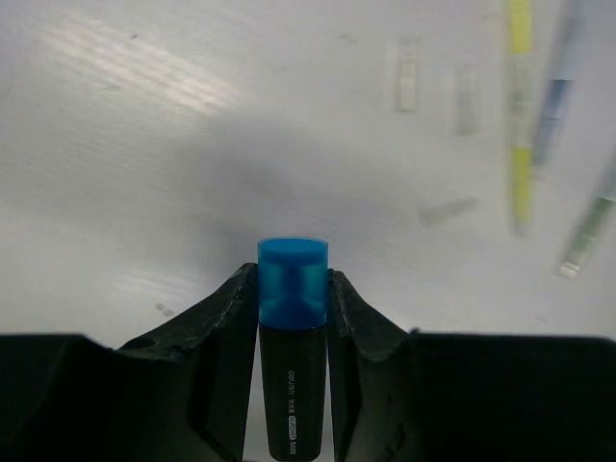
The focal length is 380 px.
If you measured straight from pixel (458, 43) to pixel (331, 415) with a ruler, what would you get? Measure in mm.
182 millimeters
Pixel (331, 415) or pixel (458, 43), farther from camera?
Pixel (458, 43)
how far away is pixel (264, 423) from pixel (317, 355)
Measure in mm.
100 millimeters
